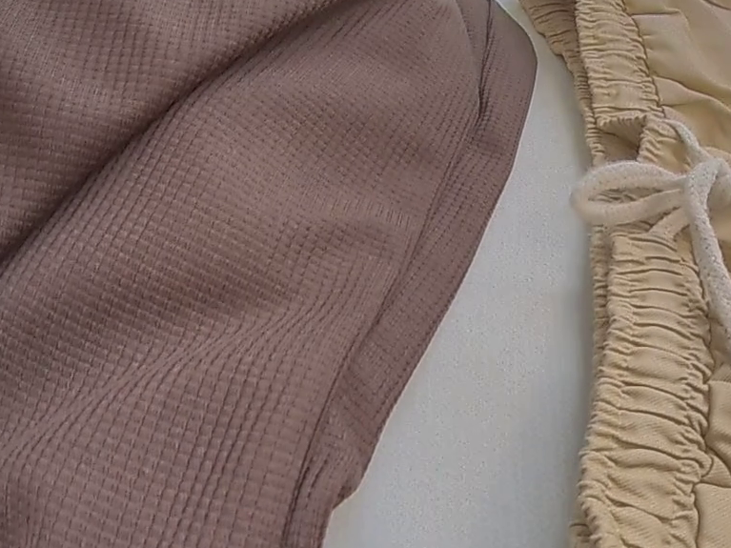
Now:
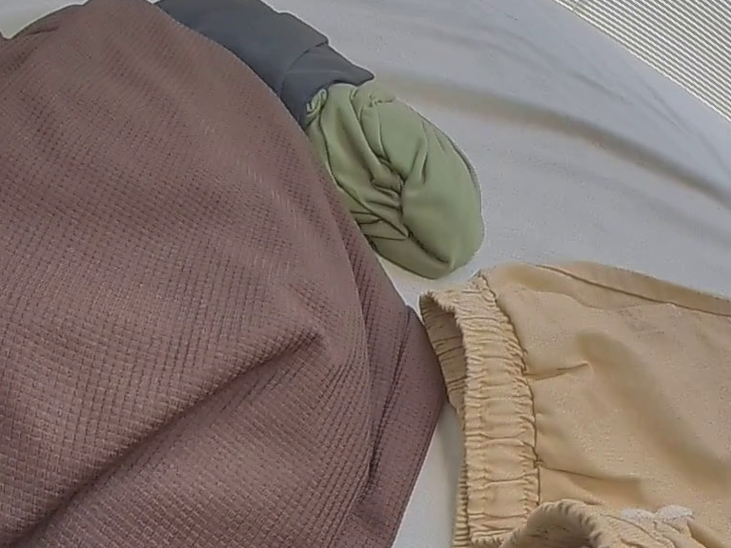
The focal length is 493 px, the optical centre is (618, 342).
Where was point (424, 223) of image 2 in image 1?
out of view
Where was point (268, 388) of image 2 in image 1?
[376, 16]
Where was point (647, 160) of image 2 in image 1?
out of view
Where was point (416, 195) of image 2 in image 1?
out of view
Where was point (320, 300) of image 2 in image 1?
out of view
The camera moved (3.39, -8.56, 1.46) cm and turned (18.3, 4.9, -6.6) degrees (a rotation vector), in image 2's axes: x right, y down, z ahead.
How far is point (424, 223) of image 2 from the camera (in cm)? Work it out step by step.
Match in image 1: out of view, so can't triangulate
Estimated depth ≈ 24.7 cm
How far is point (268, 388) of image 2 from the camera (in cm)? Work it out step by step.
Match in image 1: (376, 16)
Lens distortion: too large to triangulate
Estimated depth ≈ 14.2 cm
